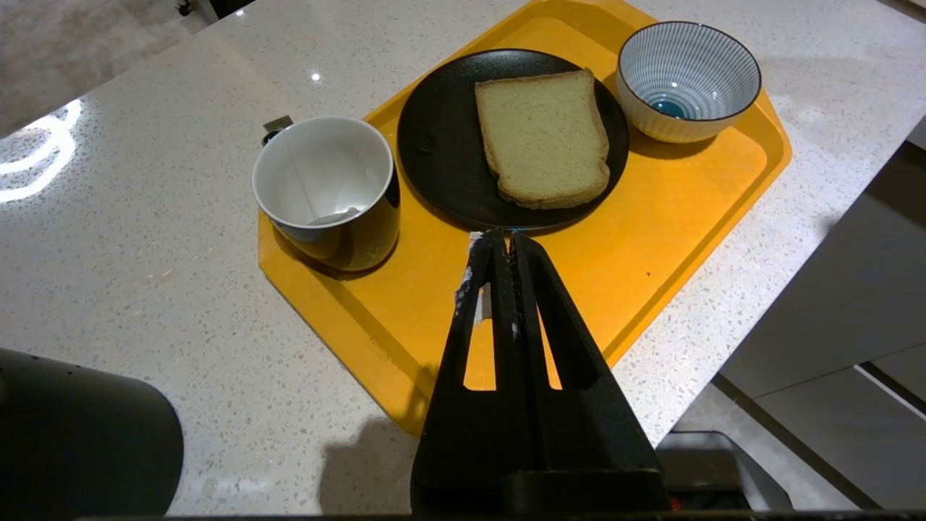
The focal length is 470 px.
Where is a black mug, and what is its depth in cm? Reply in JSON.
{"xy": [326, 185], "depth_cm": 35.8}
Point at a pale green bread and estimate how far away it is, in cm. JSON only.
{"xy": [543, 138], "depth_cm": 40.3}
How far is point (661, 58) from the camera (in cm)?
42.5
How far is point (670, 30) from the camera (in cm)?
40.8
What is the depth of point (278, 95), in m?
0.461
